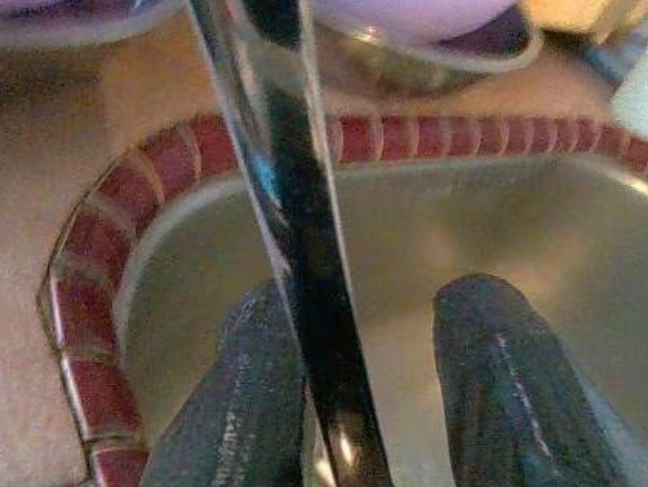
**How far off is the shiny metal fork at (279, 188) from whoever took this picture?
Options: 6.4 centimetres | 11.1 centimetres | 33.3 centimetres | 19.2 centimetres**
6.4 centimetres

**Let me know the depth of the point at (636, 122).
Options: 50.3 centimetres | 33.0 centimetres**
33.0 centimetres

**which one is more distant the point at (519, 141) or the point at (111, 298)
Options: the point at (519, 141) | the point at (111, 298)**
the point at (519, 141)

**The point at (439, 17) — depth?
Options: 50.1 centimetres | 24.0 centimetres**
24.0 centimetres

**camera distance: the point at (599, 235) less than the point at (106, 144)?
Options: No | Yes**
No

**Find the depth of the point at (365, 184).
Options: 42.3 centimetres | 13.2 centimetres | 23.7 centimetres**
23.7 centimetres

